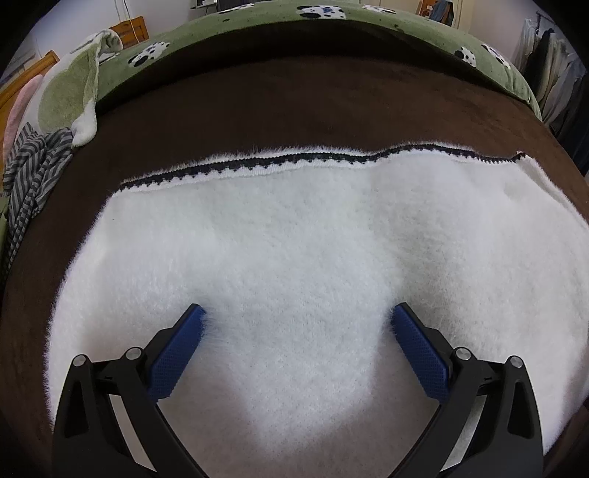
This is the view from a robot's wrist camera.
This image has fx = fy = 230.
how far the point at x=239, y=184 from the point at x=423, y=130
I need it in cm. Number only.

21.5

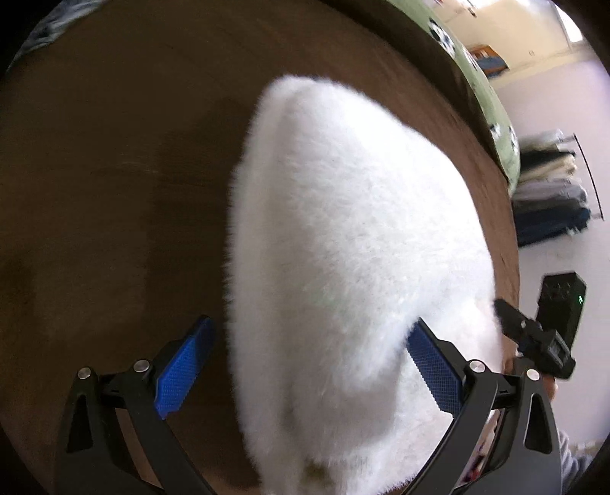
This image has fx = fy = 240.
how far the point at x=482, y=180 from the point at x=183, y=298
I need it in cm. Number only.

65.5

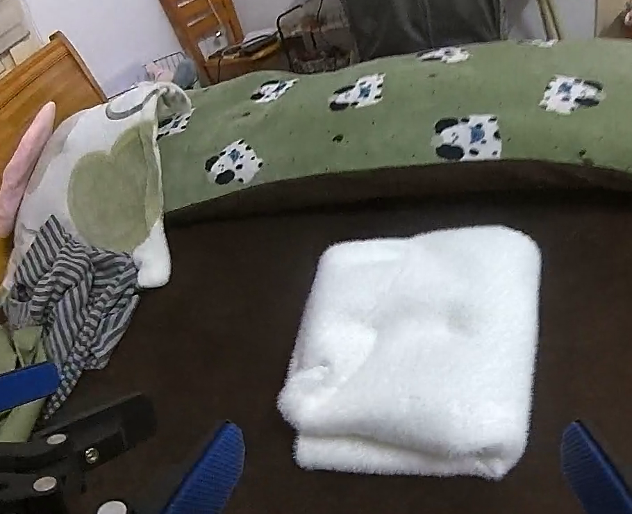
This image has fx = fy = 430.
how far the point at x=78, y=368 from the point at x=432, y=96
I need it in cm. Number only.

69.0

